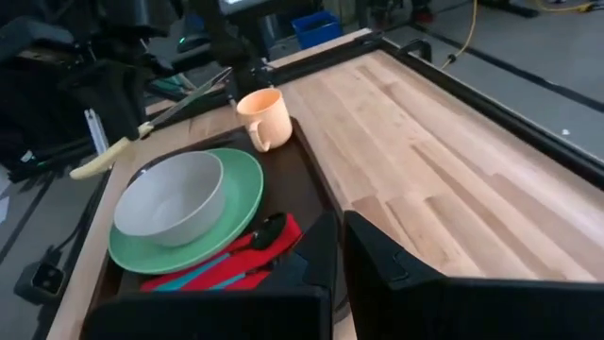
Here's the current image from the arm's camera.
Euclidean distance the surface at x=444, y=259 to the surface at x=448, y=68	244.2 cm
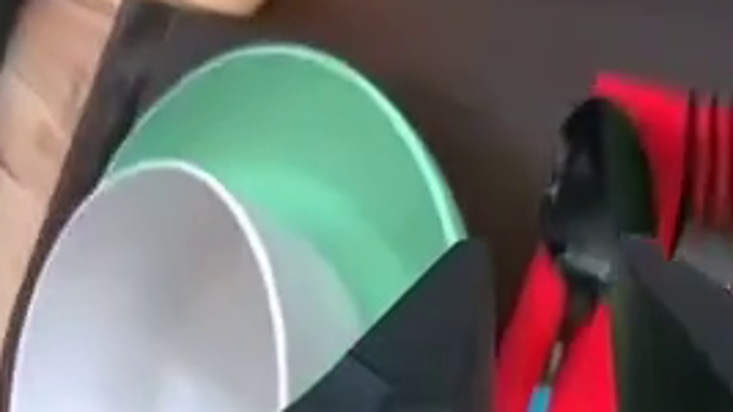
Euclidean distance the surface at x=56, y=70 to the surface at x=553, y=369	41.5 cm
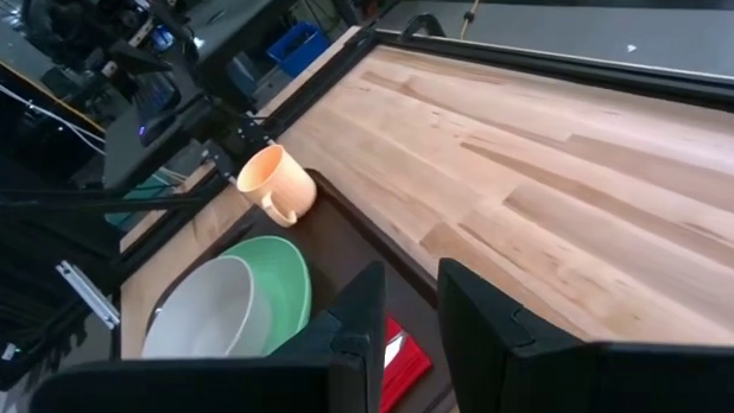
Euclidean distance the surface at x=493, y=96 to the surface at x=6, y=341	98.0 cm
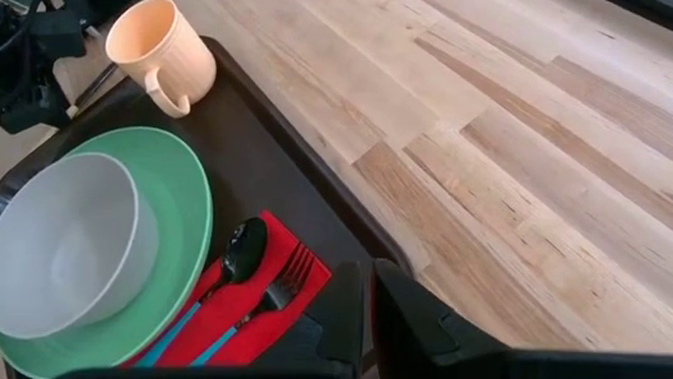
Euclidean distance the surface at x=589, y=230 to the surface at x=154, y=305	36.2 cm
